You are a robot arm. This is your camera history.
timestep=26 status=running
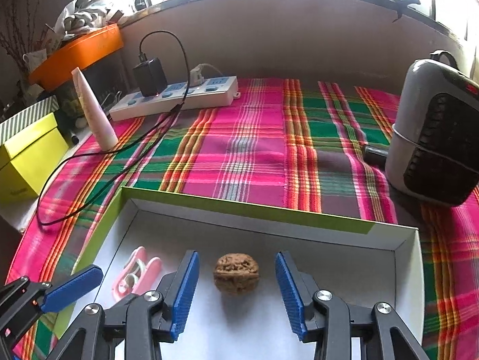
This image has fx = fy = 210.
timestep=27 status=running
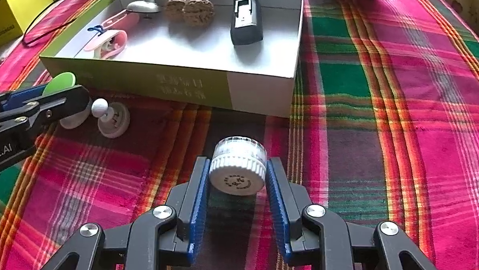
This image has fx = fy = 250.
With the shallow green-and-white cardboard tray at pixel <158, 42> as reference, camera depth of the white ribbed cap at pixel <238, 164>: closer.
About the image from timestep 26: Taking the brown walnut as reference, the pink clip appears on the left side in the photo.
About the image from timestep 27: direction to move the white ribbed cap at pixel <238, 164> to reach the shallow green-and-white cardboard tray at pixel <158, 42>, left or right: left
